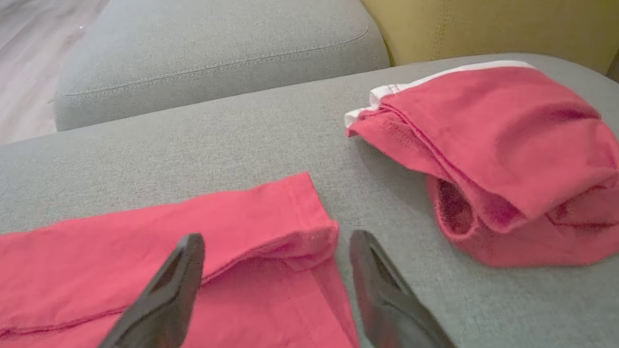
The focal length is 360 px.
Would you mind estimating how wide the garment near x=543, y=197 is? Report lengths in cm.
~15.1cm
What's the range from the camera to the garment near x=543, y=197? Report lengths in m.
~0.168m
